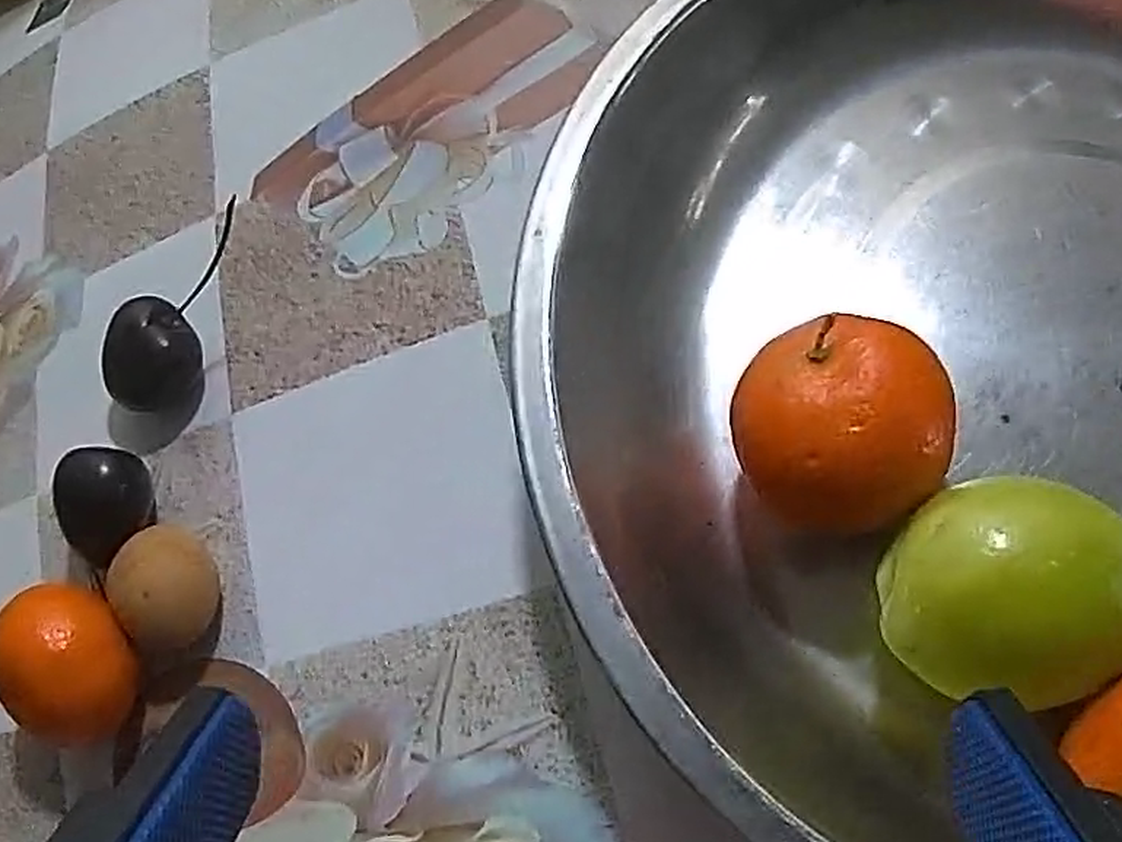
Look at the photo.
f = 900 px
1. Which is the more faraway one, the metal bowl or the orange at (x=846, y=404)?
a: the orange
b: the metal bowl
b
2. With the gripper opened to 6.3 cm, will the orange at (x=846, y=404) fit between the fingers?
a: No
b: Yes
b
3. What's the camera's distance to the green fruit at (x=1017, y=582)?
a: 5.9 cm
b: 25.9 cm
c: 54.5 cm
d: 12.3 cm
d
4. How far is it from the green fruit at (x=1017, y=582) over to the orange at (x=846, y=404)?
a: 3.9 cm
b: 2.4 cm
a
